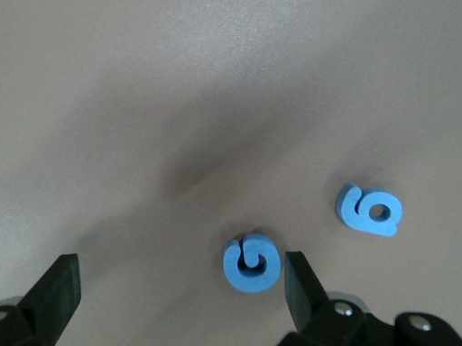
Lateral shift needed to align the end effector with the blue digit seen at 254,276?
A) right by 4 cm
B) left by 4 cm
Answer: A
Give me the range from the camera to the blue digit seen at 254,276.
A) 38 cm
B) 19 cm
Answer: B
